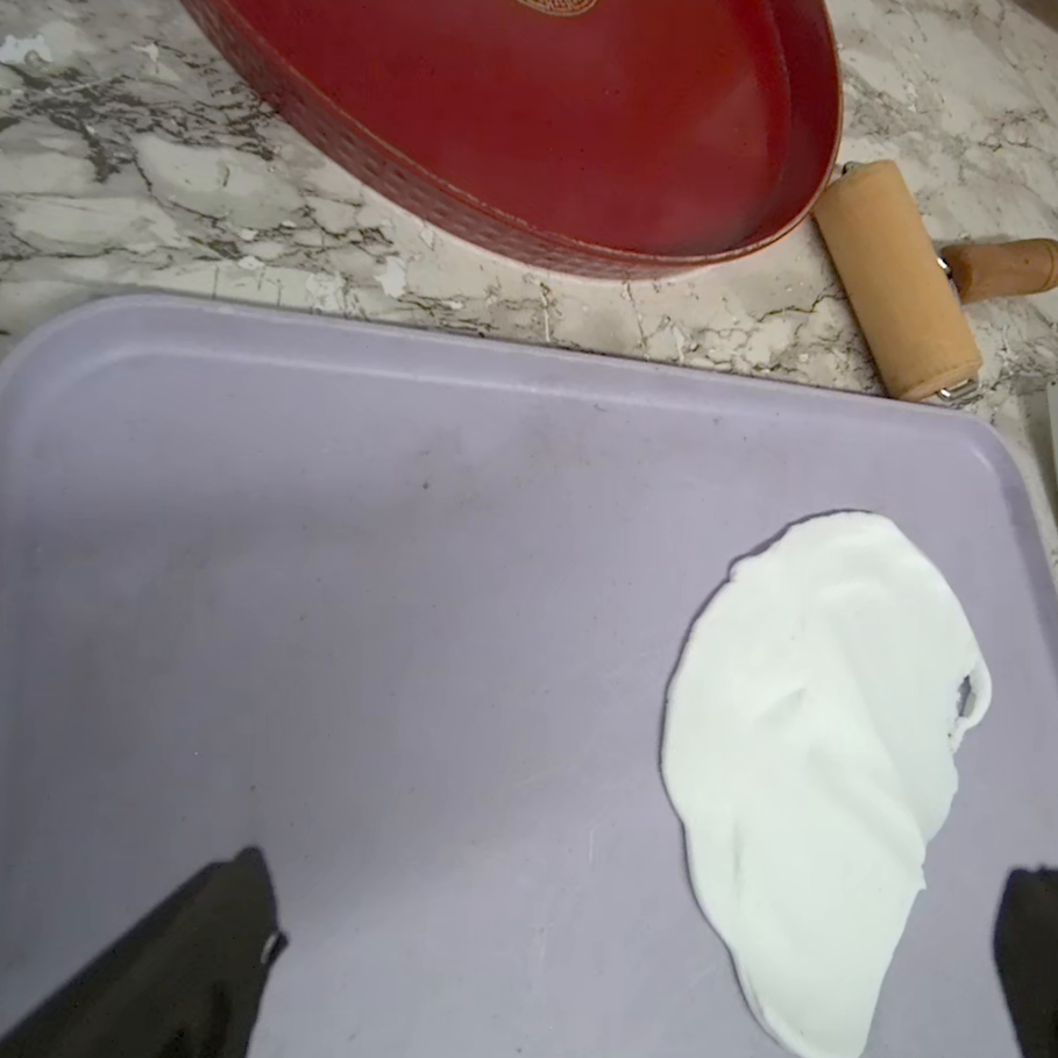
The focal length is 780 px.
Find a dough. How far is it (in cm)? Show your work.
Position in the image: (824, 774)
Edge pixels: (734, 968), (888, 518)
Span in pixels = √((888 - 734)² + (968 - 518)²) = 476 px
Actual span ≈ 16.3 cm
Depth = focal length × actual span / span in pixels = 780 × 16.3 / 476 = 26.7 cm
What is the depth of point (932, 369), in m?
0.330
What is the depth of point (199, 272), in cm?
20.5
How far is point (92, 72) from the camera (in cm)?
20.6
